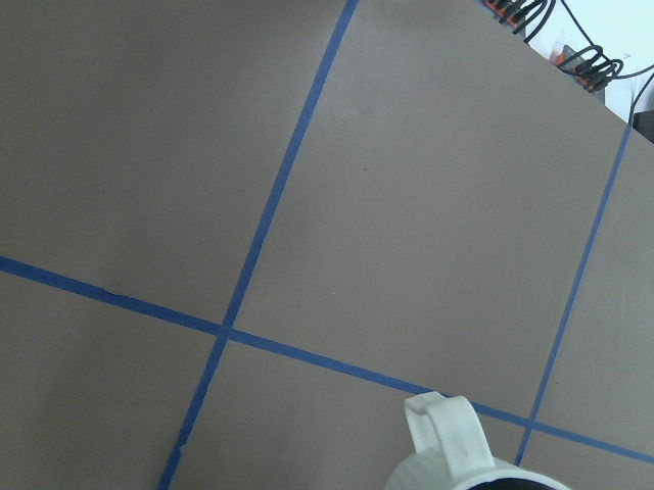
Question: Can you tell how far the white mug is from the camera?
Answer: Approximately 19.2 cm

